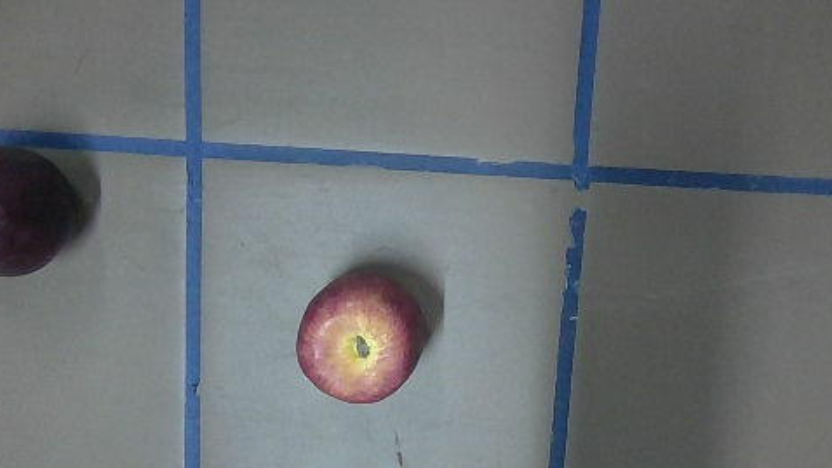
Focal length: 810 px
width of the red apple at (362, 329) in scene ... 2.8 in
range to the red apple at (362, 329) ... 18.0 in
